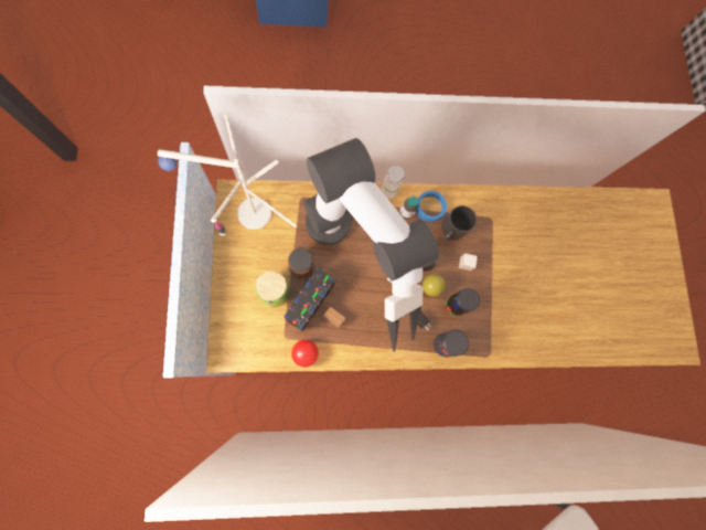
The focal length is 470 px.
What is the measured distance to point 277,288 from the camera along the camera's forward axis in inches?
49.65

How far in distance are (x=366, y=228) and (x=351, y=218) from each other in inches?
11.00

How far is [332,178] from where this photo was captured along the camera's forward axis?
96.1 cm

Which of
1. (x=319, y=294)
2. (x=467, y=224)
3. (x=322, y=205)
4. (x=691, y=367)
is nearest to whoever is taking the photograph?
(x=322, y=205)

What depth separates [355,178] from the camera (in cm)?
97.9

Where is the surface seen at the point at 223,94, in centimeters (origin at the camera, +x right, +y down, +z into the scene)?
(-37.0, -48.6, 132.9)

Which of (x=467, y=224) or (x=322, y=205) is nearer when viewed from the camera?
(x=322, y=205)

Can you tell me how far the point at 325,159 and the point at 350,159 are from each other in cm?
5.0

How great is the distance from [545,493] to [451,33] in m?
2.33

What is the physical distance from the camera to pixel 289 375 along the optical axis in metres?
2.05

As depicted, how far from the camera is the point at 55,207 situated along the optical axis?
2.12 meters

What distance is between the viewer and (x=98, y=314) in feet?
6.67

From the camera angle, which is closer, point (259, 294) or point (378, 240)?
point (378, 240)

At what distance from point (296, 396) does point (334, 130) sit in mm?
1145

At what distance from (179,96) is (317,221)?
1.47 metres

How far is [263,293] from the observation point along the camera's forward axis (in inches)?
49.41

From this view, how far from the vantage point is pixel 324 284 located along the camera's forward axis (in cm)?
130.9

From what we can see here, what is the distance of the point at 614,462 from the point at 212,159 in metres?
1.28

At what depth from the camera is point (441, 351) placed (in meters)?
1.33

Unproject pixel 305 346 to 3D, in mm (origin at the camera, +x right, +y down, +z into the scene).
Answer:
(-133, 225, 1293)

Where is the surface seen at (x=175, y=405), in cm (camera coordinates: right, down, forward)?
(-75.2, 59.7, 197.9)

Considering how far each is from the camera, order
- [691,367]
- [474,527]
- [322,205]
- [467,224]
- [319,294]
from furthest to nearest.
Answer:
[691,367] → [474,527] → [467,224] → [319,294] → [322,205]
